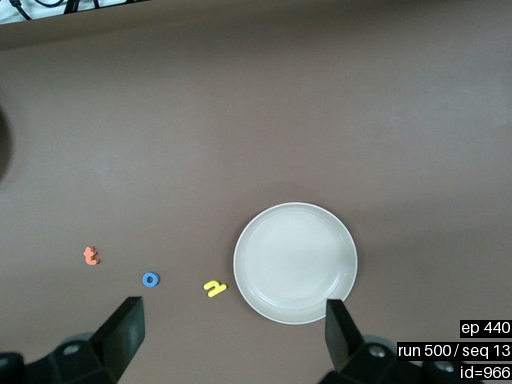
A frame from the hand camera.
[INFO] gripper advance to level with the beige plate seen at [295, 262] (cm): 34.0
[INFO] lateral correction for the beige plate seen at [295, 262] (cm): right: 7.6
